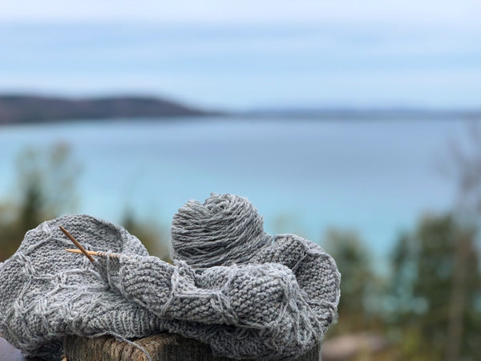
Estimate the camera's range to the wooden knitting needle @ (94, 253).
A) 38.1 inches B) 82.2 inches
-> A)
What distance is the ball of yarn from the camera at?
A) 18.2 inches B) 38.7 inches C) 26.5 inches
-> B)
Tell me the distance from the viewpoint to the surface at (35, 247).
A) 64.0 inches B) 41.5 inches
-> B)
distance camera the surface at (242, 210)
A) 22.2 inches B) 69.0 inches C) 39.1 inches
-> C)
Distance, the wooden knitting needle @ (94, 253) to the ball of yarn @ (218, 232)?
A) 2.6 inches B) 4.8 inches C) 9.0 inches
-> B)
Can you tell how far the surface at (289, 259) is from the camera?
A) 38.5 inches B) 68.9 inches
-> A)
